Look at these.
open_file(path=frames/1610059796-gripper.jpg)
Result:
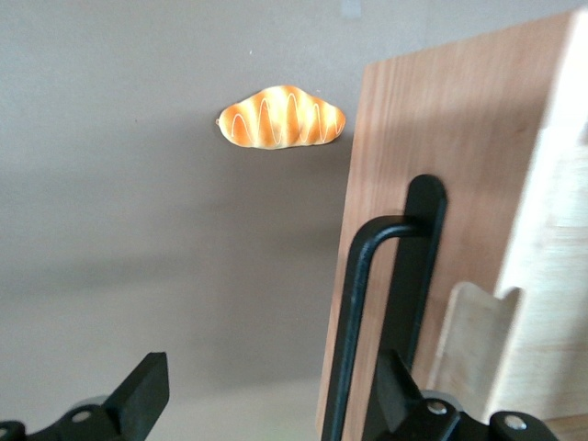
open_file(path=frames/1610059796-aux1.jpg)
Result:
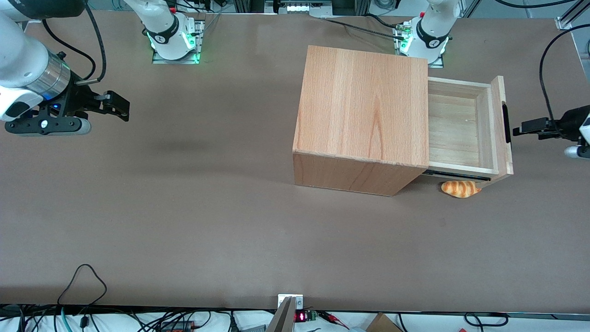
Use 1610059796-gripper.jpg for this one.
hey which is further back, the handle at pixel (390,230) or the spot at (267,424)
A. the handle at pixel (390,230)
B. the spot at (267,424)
B. the spot at (267,424)
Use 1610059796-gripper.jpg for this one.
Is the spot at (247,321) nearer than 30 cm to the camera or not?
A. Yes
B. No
B. No
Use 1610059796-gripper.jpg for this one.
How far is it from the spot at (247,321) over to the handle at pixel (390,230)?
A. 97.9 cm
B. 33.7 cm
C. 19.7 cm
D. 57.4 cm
B. 33.7 cm
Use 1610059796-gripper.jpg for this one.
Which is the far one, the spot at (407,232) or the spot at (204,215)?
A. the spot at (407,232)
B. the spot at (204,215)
B. the spot at (204,215)
